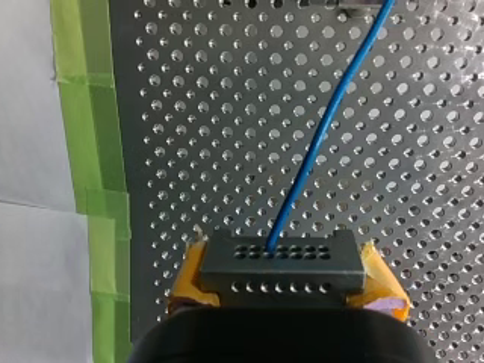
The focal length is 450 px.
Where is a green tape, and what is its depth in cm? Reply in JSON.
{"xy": [91, 114], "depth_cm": 39.1}
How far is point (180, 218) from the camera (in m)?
0.414
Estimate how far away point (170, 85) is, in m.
0.375
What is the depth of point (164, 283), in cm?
43.9
